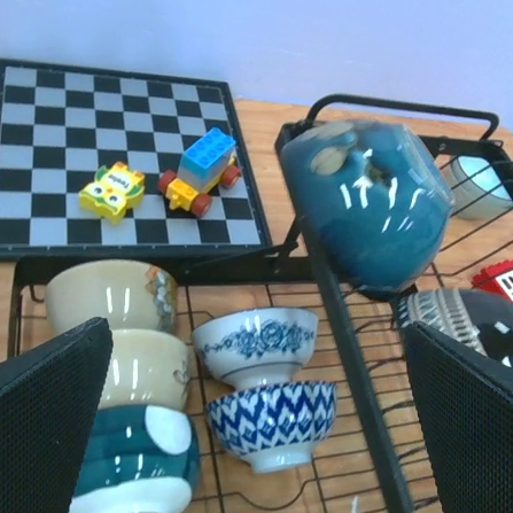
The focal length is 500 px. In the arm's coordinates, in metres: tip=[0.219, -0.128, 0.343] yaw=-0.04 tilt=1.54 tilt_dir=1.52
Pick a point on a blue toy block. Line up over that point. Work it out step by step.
Blue toy block: pixel (206, 168)
Where the gripper would land: (161, 505)
Error right in the picture ≈ 0.002 m
Error up in the picture ≈ 0.340 m
Picture right, in the arm's axes = (cos(yaw), sin(yaw)) = (cos(-0.04), sin(-0.04)) = (0.999, -0.040)
Picture up, in the arm's axes = (-sin(yaw), cos(yaw)) = (0.040, 0.999)
Move = error right × picture right + error up × picture up = 0.002 × (0.999, -0.040) + 0.340 × (0.040, 0.999) = (0.016, 0.340) m
Goal = tip + move = (0.219, -0.128) + (0.016, 0.340) = (0.235, 0.212) m
Length of the move = √(0.016² + 0.340²) = 0.340 m
Lined up already (within 0.02 m)? 0.340 ≥ 0.02, so no
